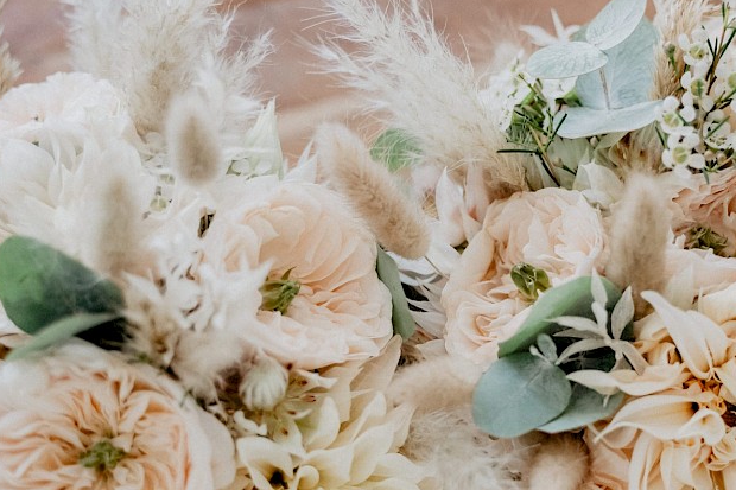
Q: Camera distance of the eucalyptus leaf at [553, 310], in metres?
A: That's 0.30 m.
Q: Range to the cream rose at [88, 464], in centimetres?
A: That's 27 cm.
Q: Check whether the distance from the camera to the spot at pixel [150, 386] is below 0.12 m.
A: no
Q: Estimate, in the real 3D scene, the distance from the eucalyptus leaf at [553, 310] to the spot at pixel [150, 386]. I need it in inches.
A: approx 5 in
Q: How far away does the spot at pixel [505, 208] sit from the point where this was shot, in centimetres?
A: Around 34 cm.
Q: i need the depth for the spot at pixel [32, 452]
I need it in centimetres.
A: Roughly 27 cm.
